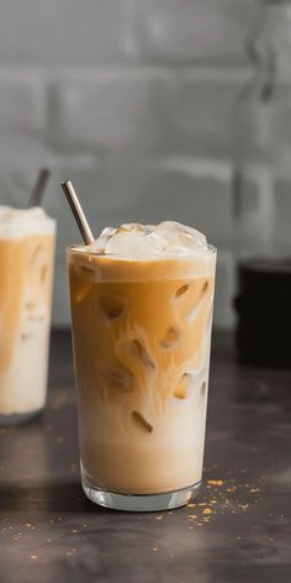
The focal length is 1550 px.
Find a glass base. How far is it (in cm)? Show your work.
Pixel: (141, 499)
Endpoints: (89, 499), (195, 497)
Apparent size = √((195 - 89)² + (499 - 497)²) = 106 px
True size ≈ 5.9 cm
Distance from the camera = focal length × true size / apparent size = 1550 × 5.9 / 106 = 86.3 cm
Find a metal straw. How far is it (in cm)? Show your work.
Pixel: (78, 211)
Endpoints: (65, 180), (90, 242)
Apparent size = √((90 - 65)² + (242 - 180)²) = 67 px
True size ≈ 3.7 cm
Distance from the camera = focal length × true size / apparent size = 1550 × 3.7 / 67 = 85.6 cm
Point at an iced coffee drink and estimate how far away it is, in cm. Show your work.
Pixel: (142, 363)
Endpoints: (139, 509), (142, 225)
Apparent size = √((142 - 139)² + (509 - 225)²) = 284 px
True size ≈ 15.6 cm
Distance from the camera = focal length × true size / apparent size = 1550 × 15.6 / 284 = 85.1 cm
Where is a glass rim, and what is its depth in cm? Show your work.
Pixel: (118, 256)
Endpoints: (65, 251), (215, 253)
Apparent size = √((215 - 65)² + (253 - 251)²) = 150 px
True size ≈ 8.3 cm
Distance from the camera = focal length × true size / apparent size = 1550 × 8.3 / 150 = 85.8 cm
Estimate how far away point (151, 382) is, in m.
0.846
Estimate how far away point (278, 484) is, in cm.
91.0
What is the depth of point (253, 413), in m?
1.073
